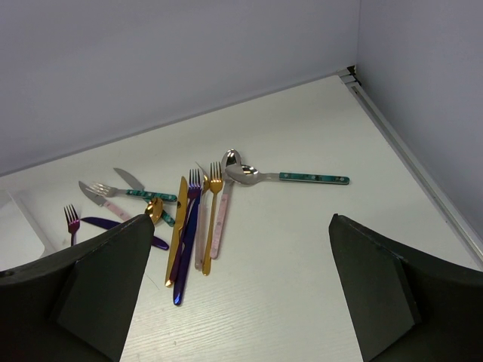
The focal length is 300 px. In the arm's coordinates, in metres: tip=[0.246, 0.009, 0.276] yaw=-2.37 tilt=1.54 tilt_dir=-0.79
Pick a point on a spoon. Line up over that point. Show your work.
Spoon: at (245, 175)
Spot straight below the gripper: (294, 338)
Offset right in the image ≈ -0.056 m
Offset up in the image ≈ 0.261 m
Image right, in the arm's axes = (cos(yaw), sin(yaw)) = (cos(-2.37), sin(-2.37)) = (-0.717, -0.697)
Image up, in the arm's axes = (-sin(yaw), cos(yaw)) = (0.697, -0.717)
Move = offset right × image right + offset up × image up = -0.056 × (-0.717, -0.697) + 0.261 × (0.697, -0.717) = (0.222, -0.148) m
New position = tip + move = (0.246, 0.009) + (0.222, -0.148) = (0.468, -0.139) m
Length of the move = √(0.222² + (-0.148)²) = 0.267 m
Lined up before the move (within 0.02 m)? 0.267 ≥ 0.02, so no
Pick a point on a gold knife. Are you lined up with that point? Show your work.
Gold knife: at (183, 186)
Spot straight below the gripper: (294, 338)
Offset right in the image ≈ -0.177 m
Offset up in the image ≈ 0.266 m
Image right, in the arm's axes = (cos(yaw), sin(yaw)) = (cos(-2.37), sin(-2.37)) = (-0.717, -0.697)
Image up, in the arm's axes = (-sin(yaw), cos(yaw)) = (0.697, -0.717)
Move = offset right × image right + offset up × image up = -0.177 × (-0.717, -0.697) + 0.266 × (0.697, -0.717) = (0.312, -0.067) m
New position = tip + move = (0.246, 0.009) + (0.312, -0.067) = (0.558, -0.058) m
Length of the move = √(0.312² + (-0.067)²) = 0.319 m
Lined up (within 0.02 m)? 0.319 ≥ 0.02, so no
